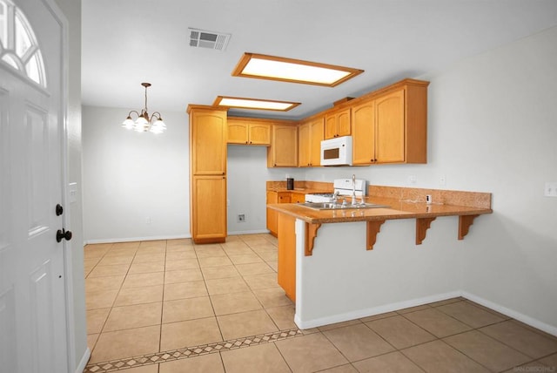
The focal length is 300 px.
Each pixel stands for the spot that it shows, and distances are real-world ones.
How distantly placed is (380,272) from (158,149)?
14.3 ft

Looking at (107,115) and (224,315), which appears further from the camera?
(107,115)

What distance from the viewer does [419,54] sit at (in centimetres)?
285

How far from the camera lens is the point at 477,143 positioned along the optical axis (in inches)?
112

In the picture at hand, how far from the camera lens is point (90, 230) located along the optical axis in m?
5.14

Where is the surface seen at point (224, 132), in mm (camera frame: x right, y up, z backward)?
(-907, 922, -5098)

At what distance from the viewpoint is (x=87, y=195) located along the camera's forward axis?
511 cm

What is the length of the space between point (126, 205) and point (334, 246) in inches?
167

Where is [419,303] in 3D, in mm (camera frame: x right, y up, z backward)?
(1291, -1076, -2764)

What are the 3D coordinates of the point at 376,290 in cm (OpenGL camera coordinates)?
(85, -90, -260)

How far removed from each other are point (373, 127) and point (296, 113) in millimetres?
2333

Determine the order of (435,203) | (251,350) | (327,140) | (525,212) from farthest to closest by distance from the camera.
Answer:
(327,140) → (435,203) → (525,212) → (251,350)

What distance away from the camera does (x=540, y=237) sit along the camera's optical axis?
94.8 inches

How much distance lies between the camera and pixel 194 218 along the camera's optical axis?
16.4 feet

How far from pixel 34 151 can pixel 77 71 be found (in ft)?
2.70

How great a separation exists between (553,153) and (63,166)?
10.9 feet

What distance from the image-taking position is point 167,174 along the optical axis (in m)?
5.48

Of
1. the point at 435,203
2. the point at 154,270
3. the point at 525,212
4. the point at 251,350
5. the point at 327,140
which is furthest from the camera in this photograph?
the point at 327,140

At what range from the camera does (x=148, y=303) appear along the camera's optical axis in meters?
2.84

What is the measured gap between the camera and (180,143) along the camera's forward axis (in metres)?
5.52

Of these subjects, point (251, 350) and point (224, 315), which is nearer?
point (251, 350)

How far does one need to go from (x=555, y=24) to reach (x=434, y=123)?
1.20 meters
